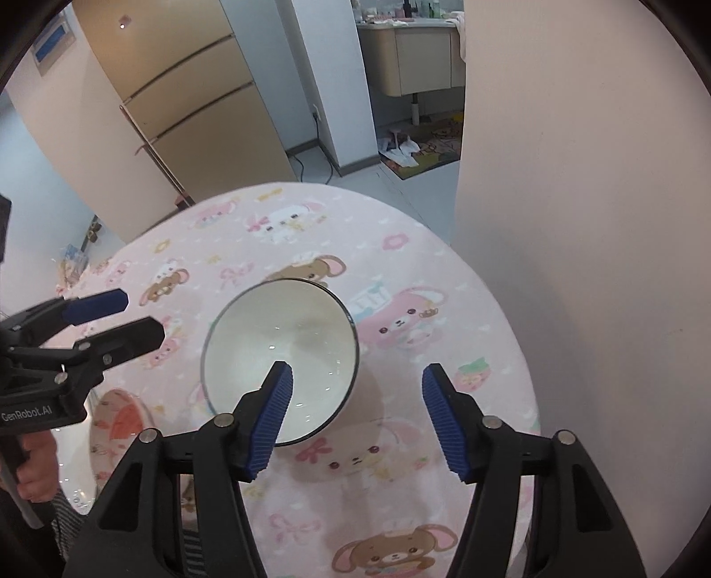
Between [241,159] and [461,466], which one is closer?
[461,466]

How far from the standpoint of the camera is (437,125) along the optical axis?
1.577m

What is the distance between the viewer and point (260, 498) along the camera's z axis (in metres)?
0.173

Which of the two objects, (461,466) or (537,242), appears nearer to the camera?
(461,466)

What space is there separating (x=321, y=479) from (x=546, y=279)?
1.081 feet

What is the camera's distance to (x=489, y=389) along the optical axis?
7.40 inches

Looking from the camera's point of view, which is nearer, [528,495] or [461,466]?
[461,466]

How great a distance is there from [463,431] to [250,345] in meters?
0.176

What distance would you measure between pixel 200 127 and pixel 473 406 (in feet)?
4.129

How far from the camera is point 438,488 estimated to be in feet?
0.522

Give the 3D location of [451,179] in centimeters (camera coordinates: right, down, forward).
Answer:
(51.7, -62.2, 129.0)

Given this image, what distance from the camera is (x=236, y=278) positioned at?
286mm

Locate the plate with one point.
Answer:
(119, 422)

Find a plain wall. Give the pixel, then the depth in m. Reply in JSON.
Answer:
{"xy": [577, 222], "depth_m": 0.197}

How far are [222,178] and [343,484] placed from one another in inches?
51.73

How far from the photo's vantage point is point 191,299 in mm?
285

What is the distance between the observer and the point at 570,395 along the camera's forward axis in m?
0.279

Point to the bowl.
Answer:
[284,329]

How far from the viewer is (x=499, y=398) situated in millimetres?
182

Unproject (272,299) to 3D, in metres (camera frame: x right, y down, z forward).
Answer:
(-0.061, 0.001, 0.199)
